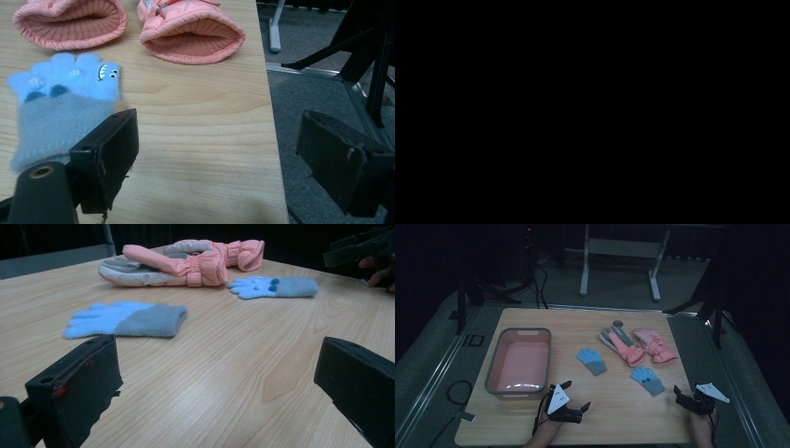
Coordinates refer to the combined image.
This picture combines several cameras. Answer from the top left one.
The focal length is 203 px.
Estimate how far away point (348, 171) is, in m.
0.065
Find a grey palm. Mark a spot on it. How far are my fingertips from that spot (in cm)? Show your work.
Where the fingertips would meet: pixel (212, 123), depth ≈ 11.2 cm
Grey palm: pixel (61, 127), depth ≈ 12.7 cm
Ahead = object depth - fingertip depth = 12.7 - 11.2 = 1.5 cm
Right of the fingertips ≈ -9.4 cm
Down from the fingertips ≈ 0.3 cm
Distance = √(ahead² + right² + down²) = √(1.5² + (-9.4)² + 0.3²) = 9.5 cm
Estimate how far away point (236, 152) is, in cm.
13.8
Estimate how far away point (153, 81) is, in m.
0.186
